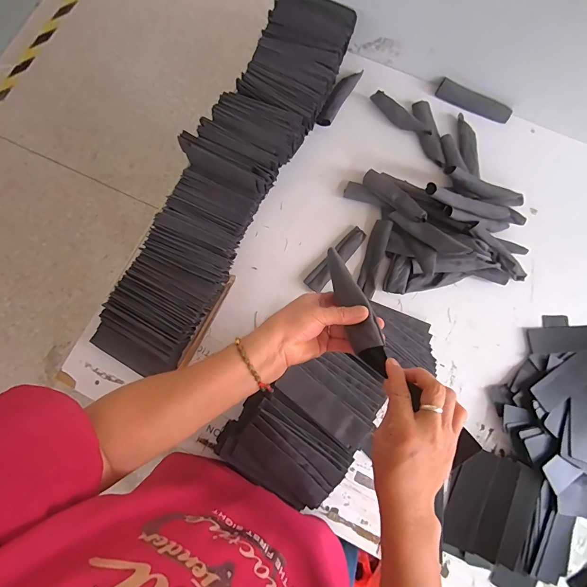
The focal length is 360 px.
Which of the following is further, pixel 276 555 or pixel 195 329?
pixel 195 329

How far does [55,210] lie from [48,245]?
17.3 cm

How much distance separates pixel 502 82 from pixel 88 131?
1.755m

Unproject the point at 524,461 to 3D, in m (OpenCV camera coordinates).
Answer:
(0.376, 0.273, 0.579)

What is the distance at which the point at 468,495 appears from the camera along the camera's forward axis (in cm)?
57.8

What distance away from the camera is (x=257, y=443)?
53.2 centimetres

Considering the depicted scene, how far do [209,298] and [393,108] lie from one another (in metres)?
0.523

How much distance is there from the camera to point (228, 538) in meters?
0.301

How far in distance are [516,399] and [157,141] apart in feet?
5.547

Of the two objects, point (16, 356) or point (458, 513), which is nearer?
point (458, 513)

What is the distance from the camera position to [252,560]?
0.299 m

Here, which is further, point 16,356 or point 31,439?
point 16,356

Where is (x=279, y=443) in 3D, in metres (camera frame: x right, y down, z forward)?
(-0.020, 0.217, 0.515)

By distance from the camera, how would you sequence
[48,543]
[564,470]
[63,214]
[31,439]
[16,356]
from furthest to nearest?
[63,214] > [16,356] > [564,470] > [31,439] > [48,543]

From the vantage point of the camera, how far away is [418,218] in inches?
24.96

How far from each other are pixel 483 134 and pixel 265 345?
65.7cm

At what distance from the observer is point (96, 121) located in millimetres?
1718

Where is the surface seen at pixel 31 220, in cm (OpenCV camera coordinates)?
(-117.9, -32.7, 159.8)

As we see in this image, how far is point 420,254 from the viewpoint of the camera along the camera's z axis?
616mm

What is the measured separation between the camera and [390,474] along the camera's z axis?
12.97 inches

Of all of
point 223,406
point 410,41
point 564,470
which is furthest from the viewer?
point 410,41

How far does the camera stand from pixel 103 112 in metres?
1.721

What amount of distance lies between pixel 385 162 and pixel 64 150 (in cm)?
168.5
